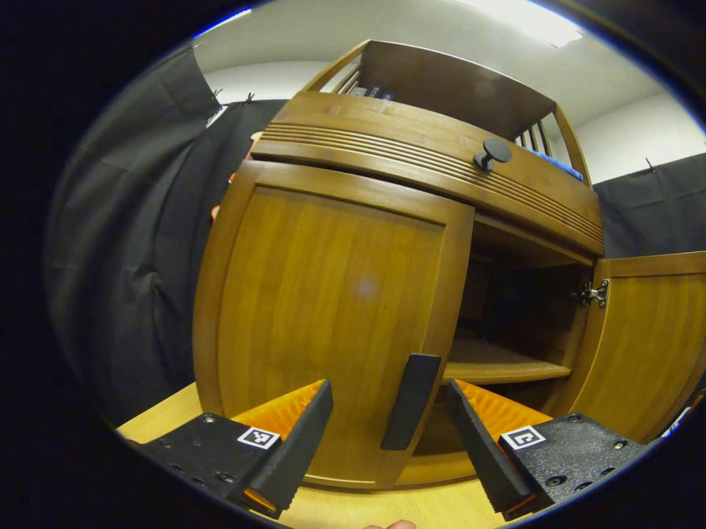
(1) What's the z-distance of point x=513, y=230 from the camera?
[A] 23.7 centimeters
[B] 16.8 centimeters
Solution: A
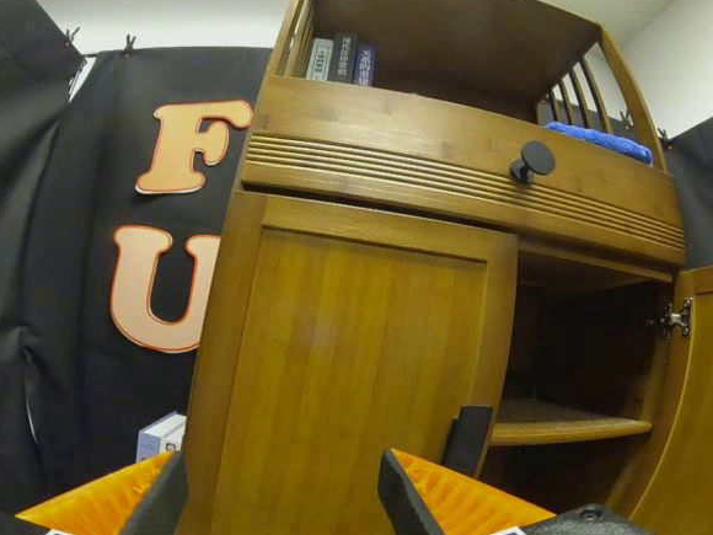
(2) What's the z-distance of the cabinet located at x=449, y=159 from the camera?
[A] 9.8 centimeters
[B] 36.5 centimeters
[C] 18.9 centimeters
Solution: B
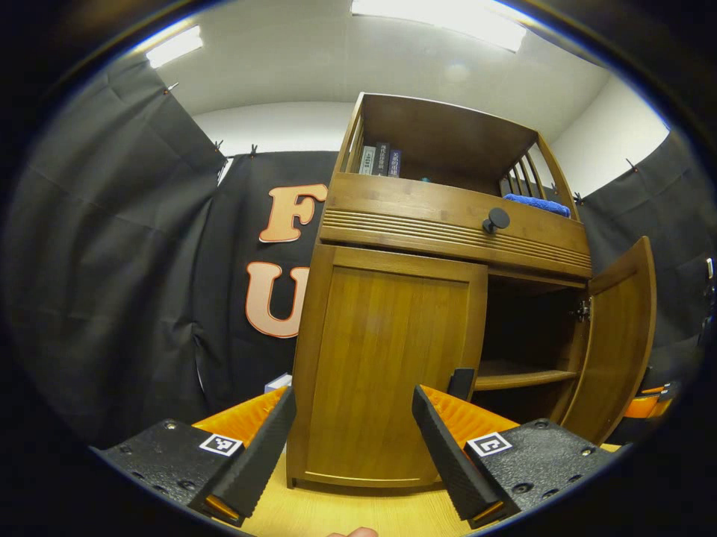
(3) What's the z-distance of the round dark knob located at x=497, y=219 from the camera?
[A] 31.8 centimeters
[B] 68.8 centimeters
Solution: A
